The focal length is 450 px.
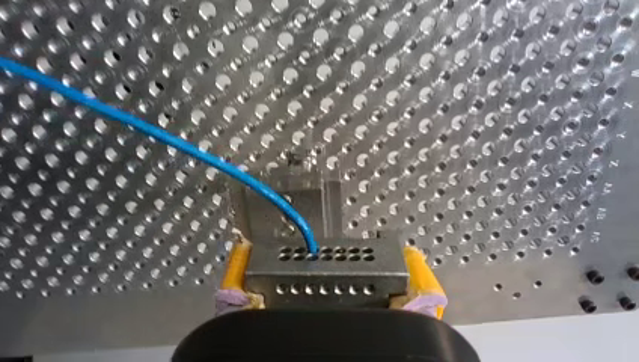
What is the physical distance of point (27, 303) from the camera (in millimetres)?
357

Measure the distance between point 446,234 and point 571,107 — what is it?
0.11m

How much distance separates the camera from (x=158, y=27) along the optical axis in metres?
0.25

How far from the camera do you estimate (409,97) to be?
0.899ft

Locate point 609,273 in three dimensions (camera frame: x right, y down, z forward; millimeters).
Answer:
(217, 60, 343)

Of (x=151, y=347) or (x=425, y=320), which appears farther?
(x=151, y=347)

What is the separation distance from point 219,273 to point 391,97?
18.1cm

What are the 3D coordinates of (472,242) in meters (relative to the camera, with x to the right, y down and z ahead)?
(0.109, 0.035, 0.329)

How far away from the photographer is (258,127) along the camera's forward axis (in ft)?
0.93

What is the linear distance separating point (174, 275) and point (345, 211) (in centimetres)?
14.0

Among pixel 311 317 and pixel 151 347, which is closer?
pixel 311 317

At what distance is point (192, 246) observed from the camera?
1.080 feet

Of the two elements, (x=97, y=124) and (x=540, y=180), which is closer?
(x=97, y=124)

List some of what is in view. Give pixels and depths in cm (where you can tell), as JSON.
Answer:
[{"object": "blue cable", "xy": [151, 131]}, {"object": "perforated table", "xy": [467, 113], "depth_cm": 28.0}, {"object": "connector", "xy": [324, 281], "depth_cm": 11.3}, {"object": "small metal bracket", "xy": [259, 207]}]

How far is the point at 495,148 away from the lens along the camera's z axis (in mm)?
292

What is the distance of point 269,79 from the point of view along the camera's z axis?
0.879 ft

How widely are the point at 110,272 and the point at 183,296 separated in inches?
2.19

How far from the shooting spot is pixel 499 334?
381 millimetres
